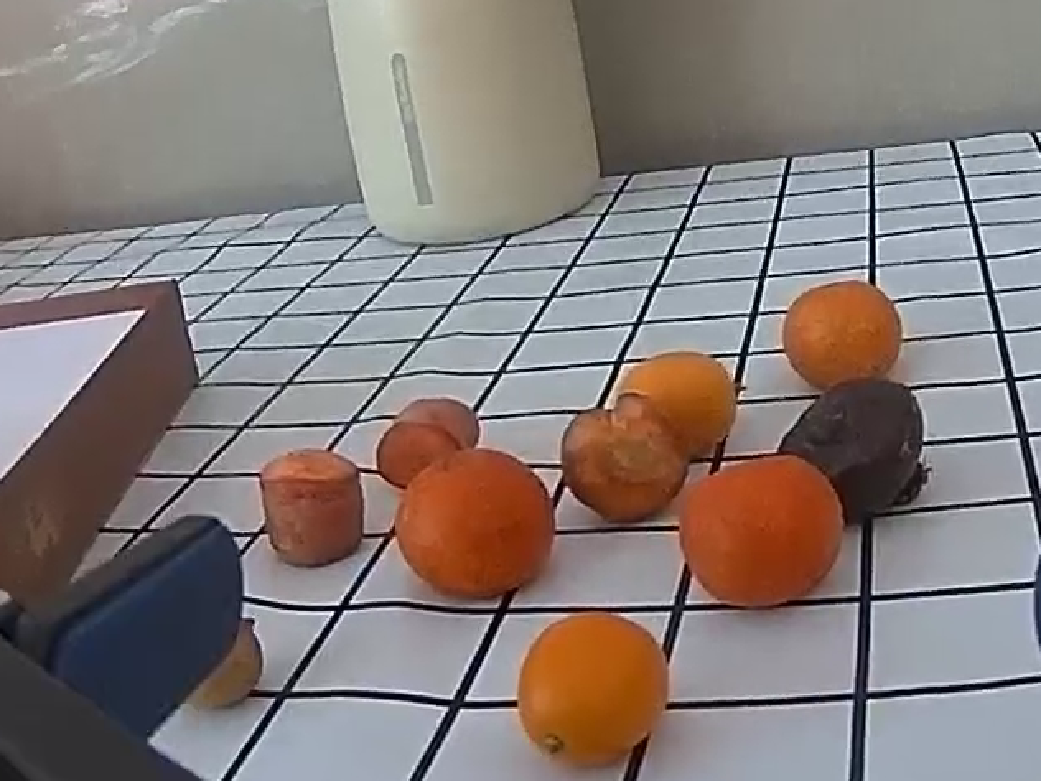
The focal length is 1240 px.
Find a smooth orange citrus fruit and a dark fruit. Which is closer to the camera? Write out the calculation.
Smooth orange citrus fruit: at (842, 330), depth ≈ 39.7 cm
Dark fruit: at (860, 434), depth ≈ 32.0 cm
Comparison: 32.0 < 39.7
Closer to the camera: dark fruit
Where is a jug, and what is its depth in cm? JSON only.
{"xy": [458, 46], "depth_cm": 61.5}
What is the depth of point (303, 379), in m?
0.49
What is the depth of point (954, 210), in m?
0.57
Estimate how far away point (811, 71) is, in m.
0.72
